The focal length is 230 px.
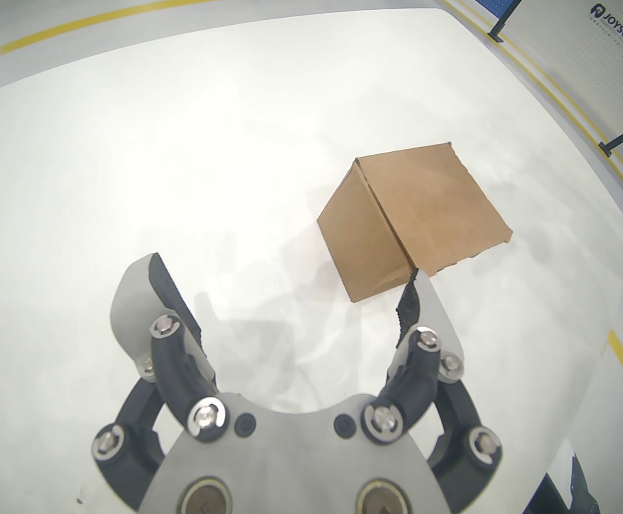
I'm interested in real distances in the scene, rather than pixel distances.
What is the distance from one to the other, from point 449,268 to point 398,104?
0.220 metres

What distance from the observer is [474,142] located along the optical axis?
0.306 meters

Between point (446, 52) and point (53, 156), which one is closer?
point (53, 156)

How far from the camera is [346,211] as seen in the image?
0.522ft

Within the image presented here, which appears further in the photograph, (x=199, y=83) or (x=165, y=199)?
(x=199, y=83)

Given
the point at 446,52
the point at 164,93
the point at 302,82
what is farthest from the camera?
the point at 446,52

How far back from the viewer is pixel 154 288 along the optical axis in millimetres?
80

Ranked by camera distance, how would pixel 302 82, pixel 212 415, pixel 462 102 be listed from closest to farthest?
pixel 212 415 → pixel 302 82 → pixel 462 102

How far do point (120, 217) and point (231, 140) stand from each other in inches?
4.65

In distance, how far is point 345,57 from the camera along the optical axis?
0.299 meters

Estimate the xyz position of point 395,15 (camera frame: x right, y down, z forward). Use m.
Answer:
(0.172, -0.431, 0.373)

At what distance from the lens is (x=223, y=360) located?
16.1 cm

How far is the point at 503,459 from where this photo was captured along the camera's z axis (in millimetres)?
183

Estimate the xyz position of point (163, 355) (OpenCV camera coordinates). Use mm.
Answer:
(-39, 28, 67)

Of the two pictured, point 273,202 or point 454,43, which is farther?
point 454,43

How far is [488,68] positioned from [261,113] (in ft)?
1.533

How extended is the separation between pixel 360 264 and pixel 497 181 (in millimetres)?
274

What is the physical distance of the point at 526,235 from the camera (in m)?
0.274

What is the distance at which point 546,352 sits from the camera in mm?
228

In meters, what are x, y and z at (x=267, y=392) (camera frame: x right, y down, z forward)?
(-0.021, 0.092, 0.161)

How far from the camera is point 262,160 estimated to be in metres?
0.218

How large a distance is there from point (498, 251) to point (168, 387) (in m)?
0.329

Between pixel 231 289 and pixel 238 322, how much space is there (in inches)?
0.98
